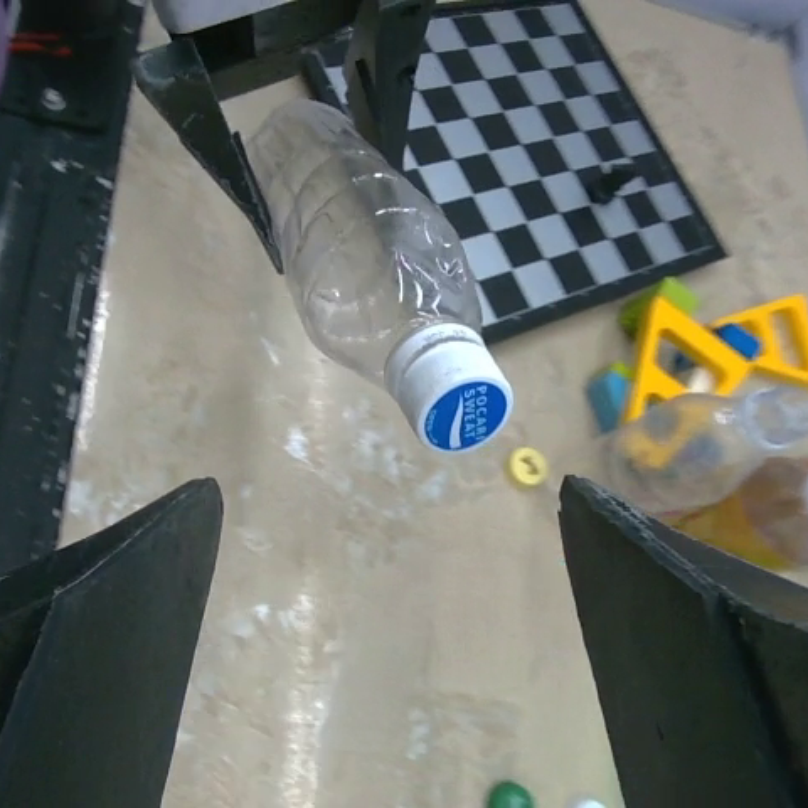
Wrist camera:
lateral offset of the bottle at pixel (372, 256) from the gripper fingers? Looks like 6 millimeters to the left.
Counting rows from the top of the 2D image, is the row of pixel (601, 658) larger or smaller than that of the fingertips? The row number is larger for pixel (601, 658).
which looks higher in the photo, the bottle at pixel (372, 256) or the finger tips The bottle at pixel (372, 256) is higher in the photo.
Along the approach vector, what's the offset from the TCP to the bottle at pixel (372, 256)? Roughly 88 millimeters.
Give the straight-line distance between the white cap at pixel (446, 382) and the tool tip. I estimate 41 millimeters.
